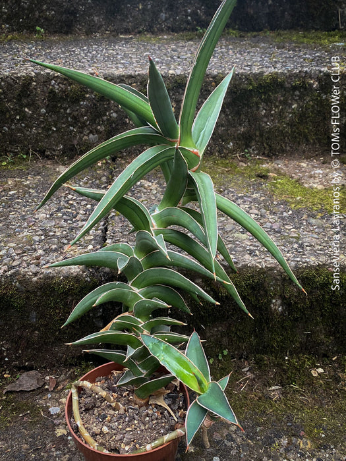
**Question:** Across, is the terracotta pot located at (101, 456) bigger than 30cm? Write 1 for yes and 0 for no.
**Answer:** 0

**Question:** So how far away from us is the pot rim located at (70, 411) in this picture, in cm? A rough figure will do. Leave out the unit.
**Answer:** 80

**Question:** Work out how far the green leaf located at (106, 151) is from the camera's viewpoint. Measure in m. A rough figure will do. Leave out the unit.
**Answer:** 0.69

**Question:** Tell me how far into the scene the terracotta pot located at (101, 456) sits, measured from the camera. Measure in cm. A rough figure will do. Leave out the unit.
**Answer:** 75

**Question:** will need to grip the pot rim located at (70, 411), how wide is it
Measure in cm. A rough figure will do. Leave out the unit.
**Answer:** 14

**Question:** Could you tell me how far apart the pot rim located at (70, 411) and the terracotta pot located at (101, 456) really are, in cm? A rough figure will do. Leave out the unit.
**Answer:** 7

